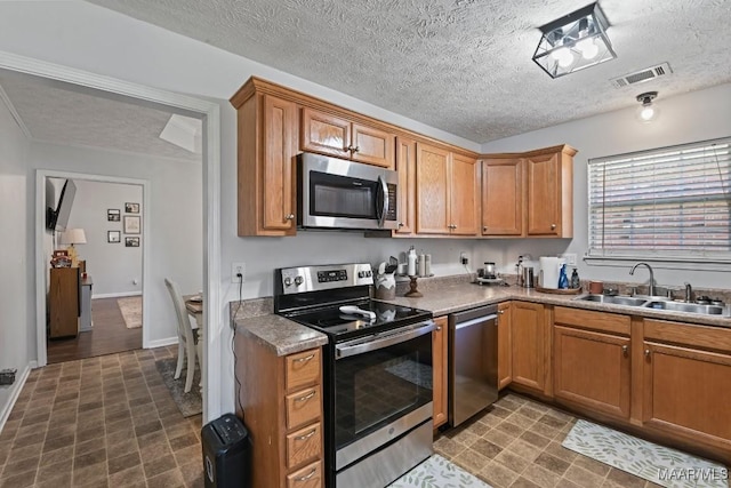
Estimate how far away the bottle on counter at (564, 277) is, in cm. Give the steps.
Endpoints: (563, 262), (563, 289)
Actual span ≈ 24.2 cm
Span in pixels = 289 − 262 = 27 px
Focal length ≈ 330 px
Distance from the camera = focal length × actual span / span in pixels = 330 × 24.2 / 27 = 295.8 cm
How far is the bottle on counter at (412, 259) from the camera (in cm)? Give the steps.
Endpoints: (412, 246), (412, 276)
Actual span ≈ 26.6 cm
Span in pixels = 276 − 246 = 30 px
Distance from the camera = focal length × actual span / span in pixels = 330 × 26.6 / 30 = 292.6 cm
